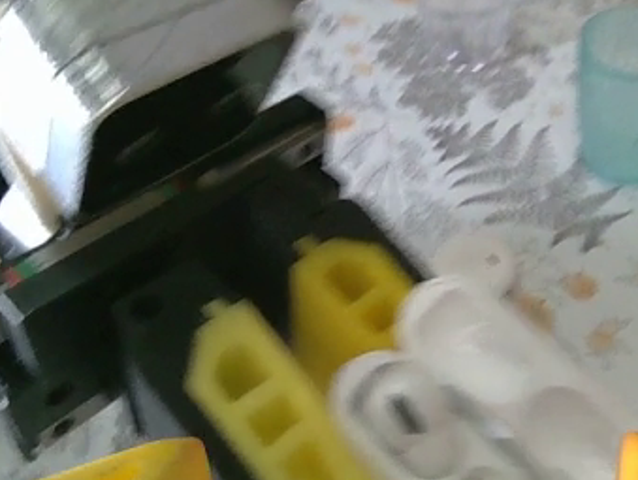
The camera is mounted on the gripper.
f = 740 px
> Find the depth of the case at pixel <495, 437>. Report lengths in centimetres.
Depth: 14.1cm.
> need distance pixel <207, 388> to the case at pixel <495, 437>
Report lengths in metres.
Around 0.056m.
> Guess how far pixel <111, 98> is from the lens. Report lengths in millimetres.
It's roughly 105mm from the lens.
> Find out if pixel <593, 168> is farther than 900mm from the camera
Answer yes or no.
no
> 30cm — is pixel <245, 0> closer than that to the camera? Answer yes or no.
yes
